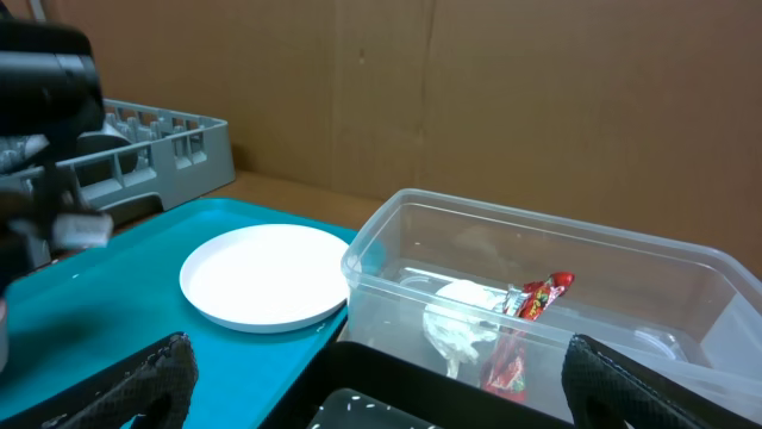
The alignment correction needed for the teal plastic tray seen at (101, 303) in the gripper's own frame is 27.1 cm to the left and 16.4 cm down.
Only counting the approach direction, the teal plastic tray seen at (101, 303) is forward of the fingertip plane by 22.9 cm.
